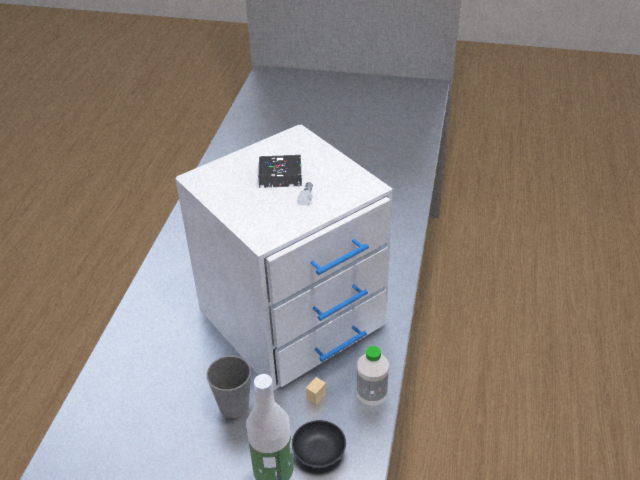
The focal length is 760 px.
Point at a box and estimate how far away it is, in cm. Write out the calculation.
Location: (280, 171)
Edges: (258, 172), (301, 170)
Size in the image = √((301 - 258)² + (172 - 170)²) = 43 px
Actual size ≈ 8.6 cm
Depth = focal length · actual size / size in the image = 760 · 8.6 / 43 = 152.0 cm
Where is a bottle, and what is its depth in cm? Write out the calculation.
Location: (372, 377)
Edges: (357, 376), (387, 376)
Size in the image = 387 - 357 = 30 px
Actual size ≈ 6.1 cm
Depth = focal length · actual size / size in the image = 760 · 6.1 / 30 = 154.5 cm
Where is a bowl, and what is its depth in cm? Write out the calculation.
Location: (318, 443)
Edges: (319, 420), (319, 467)
Size in the image = 467 - 420 = 47 px
Actual size ≈ 9.4 cm
Depth = focal length · actual size / size in the image = 760 · 9.4 / 47 = 152.0 cm
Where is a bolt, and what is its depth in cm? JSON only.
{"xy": [306, 194], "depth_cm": 145.7}
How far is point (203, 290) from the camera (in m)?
1.714
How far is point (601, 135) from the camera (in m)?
3.413
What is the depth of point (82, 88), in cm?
385.7
